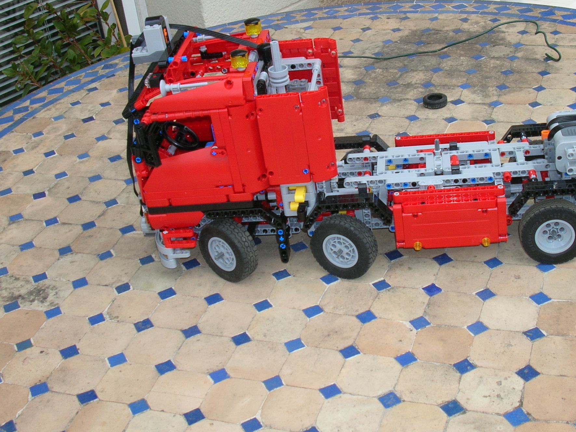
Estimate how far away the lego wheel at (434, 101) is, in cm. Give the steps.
Edges: (422, 100), (447, 100)
Physical span ~ 3.3 cm
Span in the image = 447 - 422 = 25 px
Focal length ~ 900 px
Distance from the camera = focal length * physical span / span in the image = 900 * 3.3 / 25 = 118.8 cm
